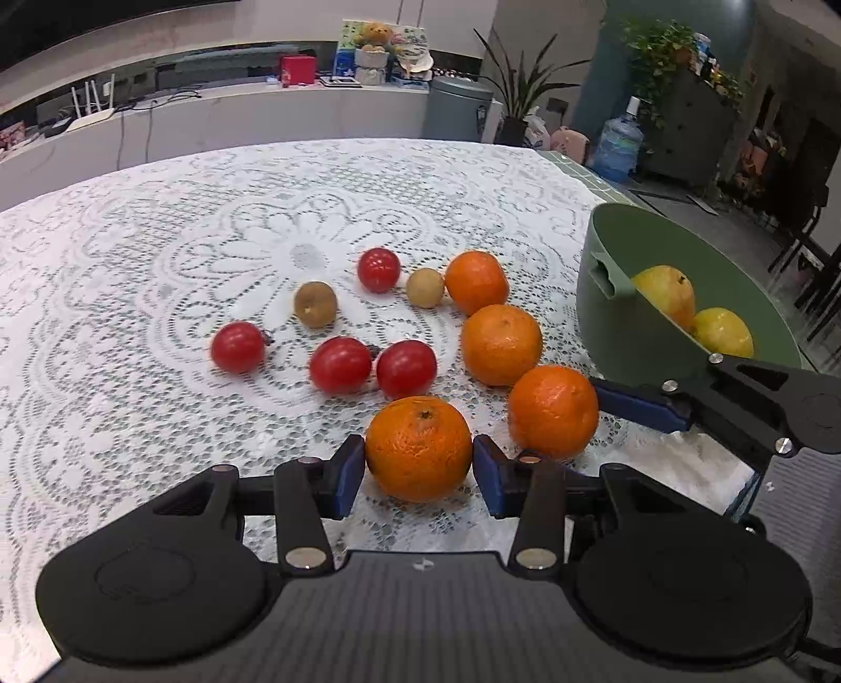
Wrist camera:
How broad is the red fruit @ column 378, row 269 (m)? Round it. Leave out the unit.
0.03
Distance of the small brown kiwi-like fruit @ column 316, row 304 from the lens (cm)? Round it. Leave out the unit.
22
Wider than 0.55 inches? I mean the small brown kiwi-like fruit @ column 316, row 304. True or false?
True
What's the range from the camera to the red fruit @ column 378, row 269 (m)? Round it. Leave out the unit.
0.25
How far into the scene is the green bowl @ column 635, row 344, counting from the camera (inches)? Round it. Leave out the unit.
8
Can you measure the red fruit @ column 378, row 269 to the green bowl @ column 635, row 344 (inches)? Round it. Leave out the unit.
6
